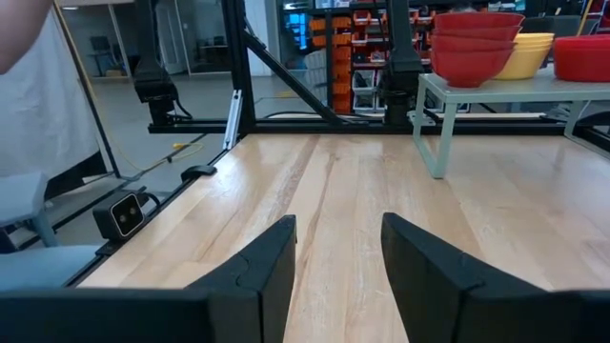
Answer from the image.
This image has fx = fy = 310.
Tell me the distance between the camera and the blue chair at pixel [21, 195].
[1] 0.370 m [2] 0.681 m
2
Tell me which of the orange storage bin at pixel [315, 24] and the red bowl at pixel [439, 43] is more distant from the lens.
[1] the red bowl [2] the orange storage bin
2
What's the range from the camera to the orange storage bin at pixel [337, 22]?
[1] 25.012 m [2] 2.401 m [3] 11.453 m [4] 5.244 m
2
